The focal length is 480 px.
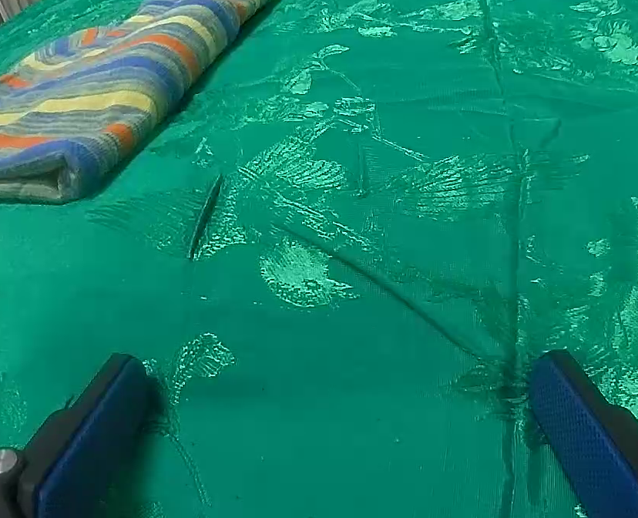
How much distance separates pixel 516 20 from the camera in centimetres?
22.8

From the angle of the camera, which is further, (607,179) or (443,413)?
(607,179)

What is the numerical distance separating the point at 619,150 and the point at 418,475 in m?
0.131

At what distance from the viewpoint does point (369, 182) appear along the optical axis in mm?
149

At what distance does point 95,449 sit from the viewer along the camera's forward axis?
8.0 centimetres

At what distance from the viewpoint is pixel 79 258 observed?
150 mm

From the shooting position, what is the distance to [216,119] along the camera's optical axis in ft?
0.655

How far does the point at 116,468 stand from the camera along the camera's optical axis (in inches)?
3.44

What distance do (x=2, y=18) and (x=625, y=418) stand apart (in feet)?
8.341

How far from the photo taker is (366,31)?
245 millimetres

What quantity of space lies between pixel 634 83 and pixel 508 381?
0.164 metres

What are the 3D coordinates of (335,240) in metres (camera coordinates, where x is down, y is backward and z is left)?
(-0.005, -0.134, -0.005)

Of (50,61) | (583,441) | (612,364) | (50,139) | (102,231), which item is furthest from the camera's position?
(50,61)

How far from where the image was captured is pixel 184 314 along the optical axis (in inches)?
4.92

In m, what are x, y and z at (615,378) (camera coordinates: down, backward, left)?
(0.029, -0.091, -0.067)

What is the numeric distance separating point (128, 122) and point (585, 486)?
212mm

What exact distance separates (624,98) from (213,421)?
0.643 feet

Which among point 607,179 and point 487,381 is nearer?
point 487,381

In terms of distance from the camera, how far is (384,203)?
0.142 meters

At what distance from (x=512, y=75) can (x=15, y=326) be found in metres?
0.220

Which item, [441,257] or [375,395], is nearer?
[375,395]

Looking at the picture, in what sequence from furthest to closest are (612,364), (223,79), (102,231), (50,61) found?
(50,61), (223,79), (102,231), (612,364)

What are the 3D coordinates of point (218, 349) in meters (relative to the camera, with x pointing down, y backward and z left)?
(0.023, -0.115, 0.025)
